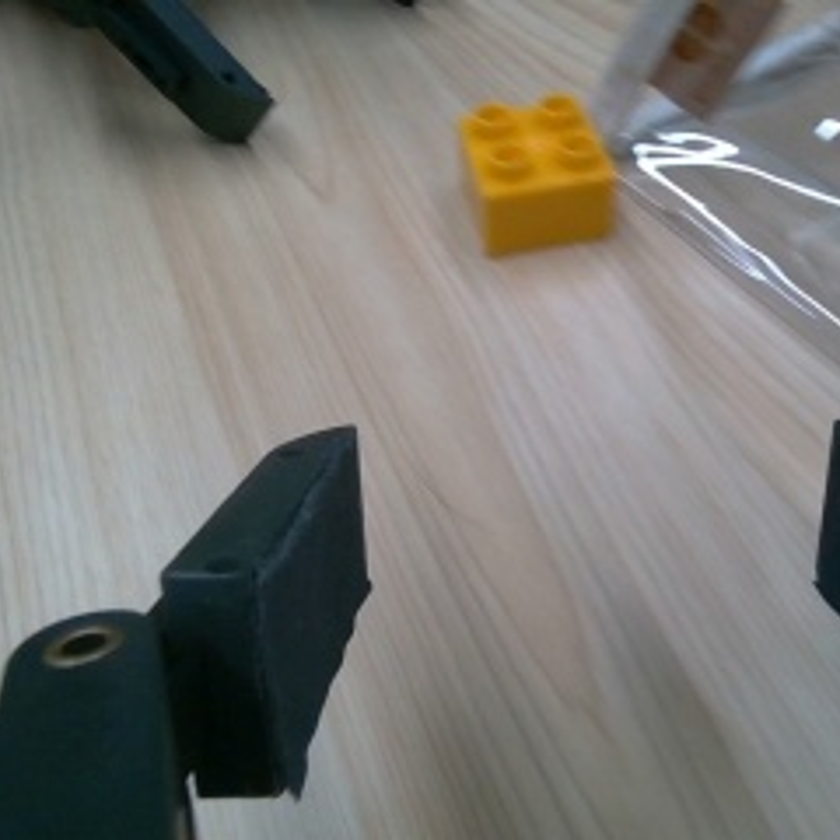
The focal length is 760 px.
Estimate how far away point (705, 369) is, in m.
0.164
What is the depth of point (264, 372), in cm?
16.2
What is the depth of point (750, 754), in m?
0.120
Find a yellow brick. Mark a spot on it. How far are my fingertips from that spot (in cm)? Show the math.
Where the fingertips would meet: at (591, 464), depth ≈ 11.2 cm
Yellow brick: at (540, 169), depth ≈ 17.3 cm
Forward = object depth − fingertip depth = 17.3 − 11.2 = 6.1 cm
Right of the fingertips ≈ -0.7 cm
Down from the fingertips ≈ -6.3 cm
Straight-line distance = √(forward² + right² + down²) = √(6.1² + (-0.7)² + (-6.3)²) = 8.8 cm
